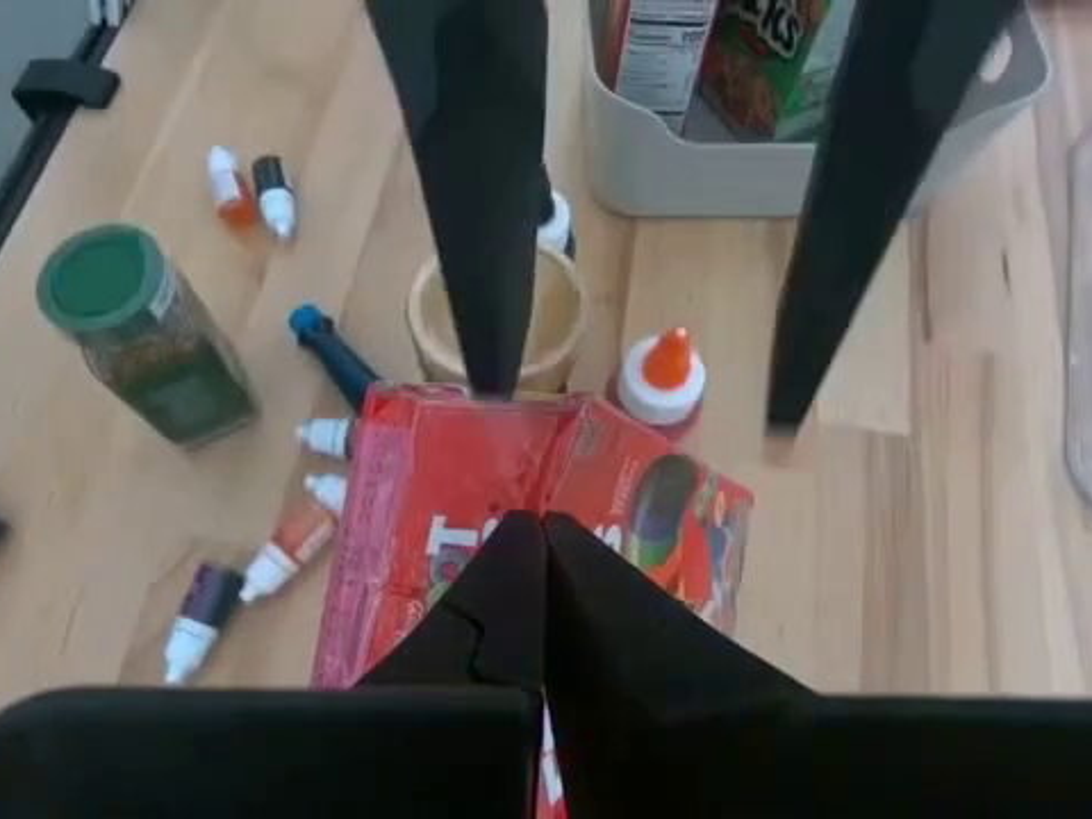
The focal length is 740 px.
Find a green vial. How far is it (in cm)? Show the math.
Location: (117, 299)
Opposite edges: (98, 378), (196, 300)
Apparent size = √((196 - 98)² + (378 - 300)²) = 125 px
True size ≈ 4.6 cm
Distance from the camera = focal length × true size / apparent size = 740 × 4.6 / 125 = 27.2 cm
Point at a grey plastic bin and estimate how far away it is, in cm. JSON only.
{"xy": [658, 174], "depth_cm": 35.4}
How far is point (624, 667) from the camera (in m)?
0.063
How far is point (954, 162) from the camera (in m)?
0.361
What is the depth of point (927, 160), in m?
0.083
